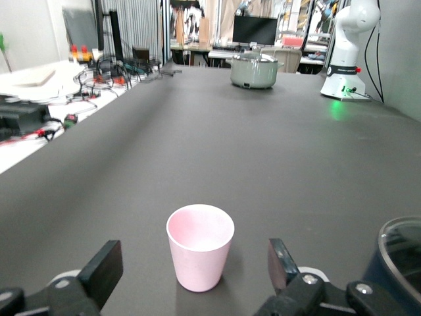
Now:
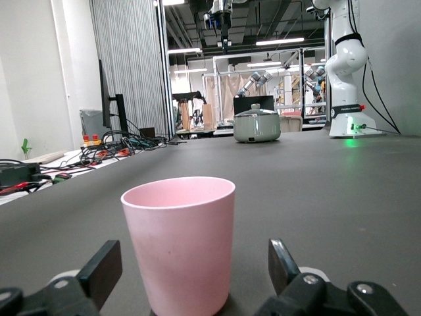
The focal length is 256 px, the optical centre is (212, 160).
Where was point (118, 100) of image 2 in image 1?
[112, 17]
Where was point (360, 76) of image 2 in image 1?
[366, 37]
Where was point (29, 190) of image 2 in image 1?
[47, 137]
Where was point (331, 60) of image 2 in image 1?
[342, 13]
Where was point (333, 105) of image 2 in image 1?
[332, 62]
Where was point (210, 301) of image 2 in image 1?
[212, 281]
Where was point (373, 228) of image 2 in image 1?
[316, 229]
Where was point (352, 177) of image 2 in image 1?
[321, 166]
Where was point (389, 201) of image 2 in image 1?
[336, 202]
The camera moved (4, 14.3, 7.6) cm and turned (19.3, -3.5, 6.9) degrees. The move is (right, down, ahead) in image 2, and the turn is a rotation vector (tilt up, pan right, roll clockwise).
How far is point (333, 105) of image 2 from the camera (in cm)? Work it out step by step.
Match in image 1: (332, 62)
Lens distortion: small
Corrected for the turn = (332, 62) rotated by (-19.3, 3.5, -6.9) degrees = (335, 137)
Disparity in y = 137 - 105 = 32 px
Pixels from centre = 137 - 160 = -23 px
Depth = (focal length * move down - pixels from centre * move ahead) / disparity = (256 * 14.3 - (-23) * 7.6) / 32 = (3660.8 - (-174.8)) / 32 = 3835.6 / 32 = 119.9 cm
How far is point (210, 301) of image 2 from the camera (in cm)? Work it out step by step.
Match in image 1: (212, 281)
Lens distortion: small
Corrected for the turn = (212, 281) rotated by (-19.3, 3.5, -6.9) degrees = (255, 411)
Disparity in y = 411 - 301 = 110 px
Pixels from centre = 411 - 160 = 251 px
Depth = (focal length * move down - pixels from centre * move ahead) / disparity = (256 * 14.3 - 251 * 7.6) / 110 = (3660.8 - 1907.6) / 110 = 1753.2 / 110 = 15.9 cm
